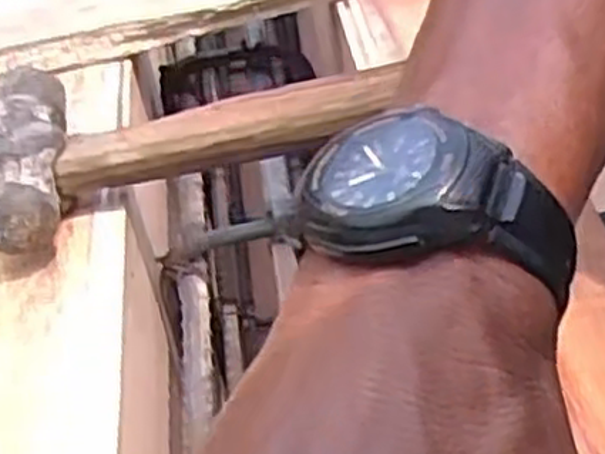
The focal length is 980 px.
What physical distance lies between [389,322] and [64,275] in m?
0.19

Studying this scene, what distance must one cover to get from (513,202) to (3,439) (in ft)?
0.61

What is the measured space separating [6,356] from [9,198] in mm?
54

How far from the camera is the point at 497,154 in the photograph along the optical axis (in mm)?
198

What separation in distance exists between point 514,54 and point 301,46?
12.50 inches

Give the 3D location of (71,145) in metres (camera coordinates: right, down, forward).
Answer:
(-0.084, -0.030, 0.363)

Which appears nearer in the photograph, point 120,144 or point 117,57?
point 120,144

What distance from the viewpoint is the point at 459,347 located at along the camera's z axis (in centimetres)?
18.5

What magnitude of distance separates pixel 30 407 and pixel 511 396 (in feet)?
0.59

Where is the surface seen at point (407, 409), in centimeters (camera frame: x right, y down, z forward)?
(1.9, 3.3, 17.5)

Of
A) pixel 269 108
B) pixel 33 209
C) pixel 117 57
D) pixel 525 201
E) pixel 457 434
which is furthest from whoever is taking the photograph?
pixel 117 57

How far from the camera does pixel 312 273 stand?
20.6 cm

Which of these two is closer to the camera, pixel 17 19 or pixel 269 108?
pixel 269 108

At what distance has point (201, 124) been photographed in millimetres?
370

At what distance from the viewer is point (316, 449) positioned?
0.17 metres

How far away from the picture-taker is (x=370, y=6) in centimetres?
46.6

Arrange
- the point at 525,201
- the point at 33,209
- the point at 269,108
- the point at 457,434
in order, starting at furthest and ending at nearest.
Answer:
1. the point at 269,108
2. the point at 33,209
3. the point at 525,201
4. the point at 457,434

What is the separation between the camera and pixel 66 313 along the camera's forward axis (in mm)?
340

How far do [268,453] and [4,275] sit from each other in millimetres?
208

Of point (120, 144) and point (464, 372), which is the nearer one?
point (464, 372)

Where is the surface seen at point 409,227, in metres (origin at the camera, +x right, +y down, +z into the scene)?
(0.021, 0.000, 0.189)

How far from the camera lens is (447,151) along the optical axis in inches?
7.70

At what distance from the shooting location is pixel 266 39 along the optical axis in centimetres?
52.2
